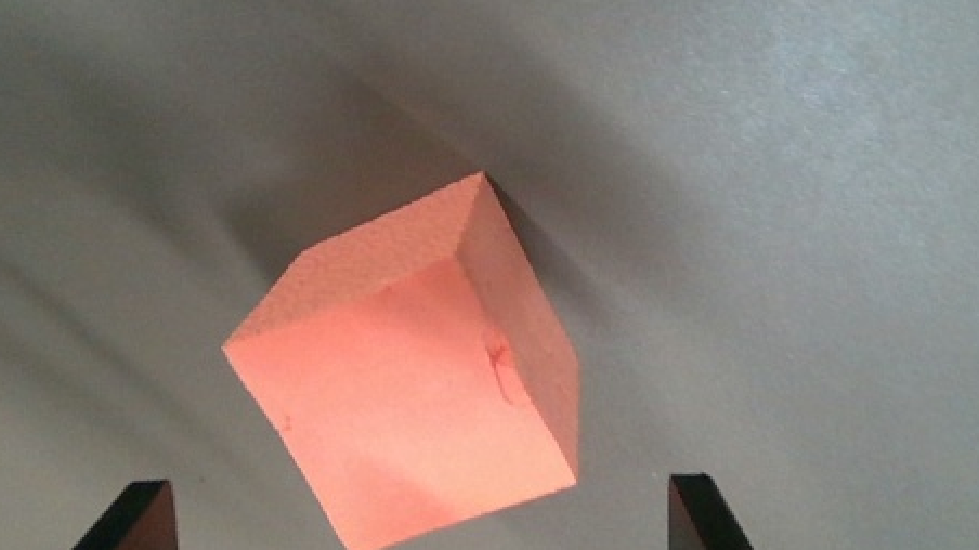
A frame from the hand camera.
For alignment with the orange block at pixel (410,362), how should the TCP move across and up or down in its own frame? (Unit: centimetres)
0.3 to the left; 2.4 up
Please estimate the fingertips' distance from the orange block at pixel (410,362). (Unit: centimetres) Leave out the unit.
2.7
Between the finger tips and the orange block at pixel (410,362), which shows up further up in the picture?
the orange block at pixel (410,362)
